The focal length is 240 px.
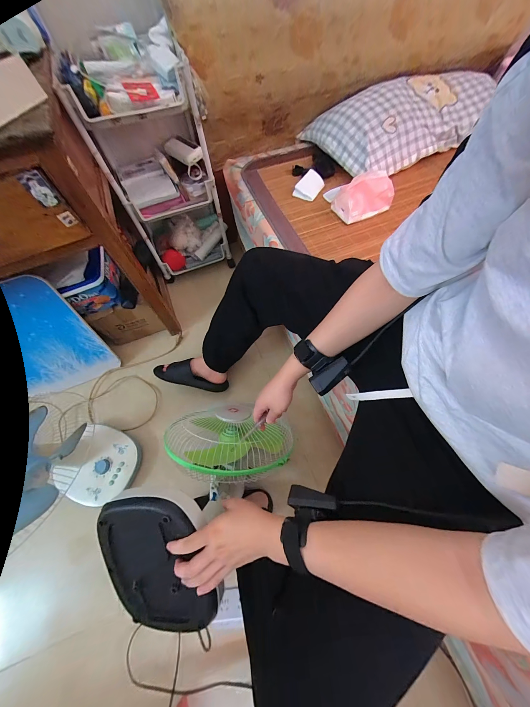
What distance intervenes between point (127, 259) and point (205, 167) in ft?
1.358

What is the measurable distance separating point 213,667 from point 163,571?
442mm

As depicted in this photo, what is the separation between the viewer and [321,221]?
71.4 centimetres

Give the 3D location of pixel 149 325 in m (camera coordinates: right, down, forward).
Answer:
(-0.430, -0.105, 0.903)

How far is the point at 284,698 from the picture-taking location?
27.9 cm

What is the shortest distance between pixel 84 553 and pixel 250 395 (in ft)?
2.088

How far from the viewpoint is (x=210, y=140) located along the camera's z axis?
2.448 ft

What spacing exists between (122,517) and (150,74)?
0.911m

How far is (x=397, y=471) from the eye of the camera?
1.126ft

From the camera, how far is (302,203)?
2.468 feet

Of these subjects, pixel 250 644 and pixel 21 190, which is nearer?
pixel 250 644

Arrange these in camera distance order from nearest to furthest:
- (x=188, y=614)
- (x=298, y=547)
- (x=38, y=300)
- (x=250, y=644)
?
(x=298, y=547) < (x=250, y=644) < (x=188, y=614) < (x=38, y=300)

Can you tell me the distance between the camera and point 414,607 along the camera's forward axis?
22.2 centimetres

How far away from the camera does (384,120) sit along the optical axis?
0.749 m

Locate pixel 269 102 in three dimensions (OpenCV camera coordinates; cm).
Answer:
(1.5, -79.7, 77.1)

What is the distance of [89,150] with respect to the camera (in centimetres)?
58.6

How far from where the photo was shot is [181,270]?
1015 millimetres

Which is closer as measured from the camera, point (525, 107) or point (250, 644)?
point (525, 107)

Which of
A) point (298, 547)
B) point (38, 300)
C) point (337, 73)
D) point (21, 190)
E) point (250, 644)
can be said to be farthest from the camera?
point (337, 73)

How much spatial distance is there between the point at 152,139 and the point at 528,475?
3.495 feet

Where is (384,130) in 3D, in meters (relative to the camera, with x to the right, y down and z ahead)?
(0.367, -0.683, 0.745)

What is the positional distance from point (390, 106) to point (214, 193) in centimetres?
61.8

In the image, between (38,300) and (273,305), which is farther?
(38,300)
